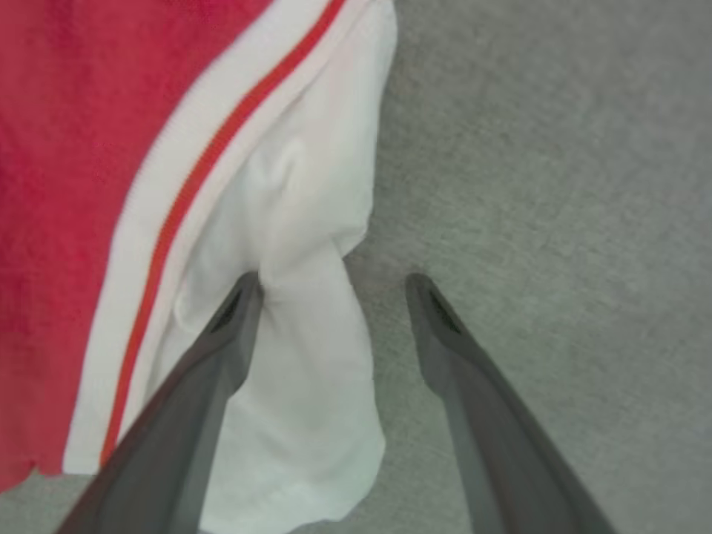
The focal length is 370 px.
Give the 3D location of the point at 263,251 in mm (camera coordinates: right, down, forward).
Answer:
(-25, -4, 96)

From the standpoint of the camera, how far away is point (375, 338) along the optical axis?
108mm

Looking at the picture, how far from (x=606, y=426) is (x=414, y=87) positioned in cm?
13.5

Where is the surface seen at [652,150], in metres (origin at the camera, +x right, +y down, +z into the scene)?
(0.086, -0.034, 0.107)

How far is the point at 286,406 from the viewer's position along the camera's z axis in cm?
10.8

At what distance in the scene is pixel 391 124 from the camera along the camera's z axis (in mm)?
92

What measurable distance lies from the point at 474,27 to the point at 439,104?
0.02 metres

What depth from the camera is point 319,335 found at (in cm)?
9.9

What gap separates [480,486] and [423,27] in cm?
9.8

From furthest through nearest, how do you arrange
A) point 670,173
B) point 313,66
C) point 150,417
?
1. point 670,173
2. point 313,66
3. point 150,417

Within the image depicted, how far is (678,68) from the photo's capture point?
4.05 inches

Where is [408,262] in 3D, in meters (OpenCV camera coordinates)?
(0.015, -0.001, 0.103)

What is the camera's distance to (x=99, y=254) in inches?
3.64

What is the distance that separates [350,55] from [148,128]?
0.05 m

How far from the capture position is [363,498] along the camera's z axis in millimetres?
127

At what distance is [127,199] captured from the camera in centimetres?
8.9

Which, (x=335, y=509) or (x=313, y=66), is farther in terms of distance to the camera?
(x=335, y=509)

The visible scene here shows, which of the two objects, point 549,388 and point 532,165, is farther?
point 549,388

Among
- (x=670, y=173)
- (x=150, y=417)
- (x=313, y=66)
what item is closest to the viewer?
(x=150, y=417)

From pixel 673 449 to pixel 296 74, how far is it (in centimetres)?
19.2

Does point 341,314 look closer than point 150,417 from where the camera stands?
No

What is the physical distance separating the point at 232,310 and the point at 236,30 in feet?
0.22

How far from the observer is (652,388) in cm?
13.4
